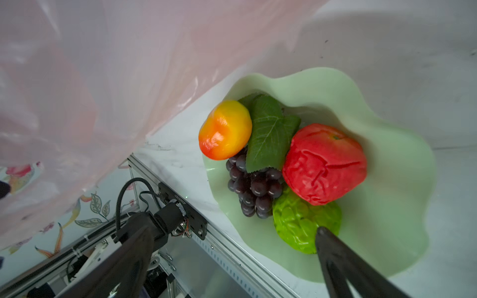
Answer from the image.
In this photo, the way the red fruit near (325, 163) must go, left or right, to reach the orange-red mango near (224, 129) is left.
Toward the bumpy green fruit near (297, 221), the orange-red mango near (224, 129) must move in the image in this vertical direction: down.
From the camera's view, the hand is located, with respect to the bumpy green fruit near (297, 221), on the left.
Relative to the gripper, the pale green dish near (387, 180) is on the right.
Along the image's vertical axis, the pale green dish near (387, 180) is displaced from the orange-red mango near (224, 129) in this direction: down.
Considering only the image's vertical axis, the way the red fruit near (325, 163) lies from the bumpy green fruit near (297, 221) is up.
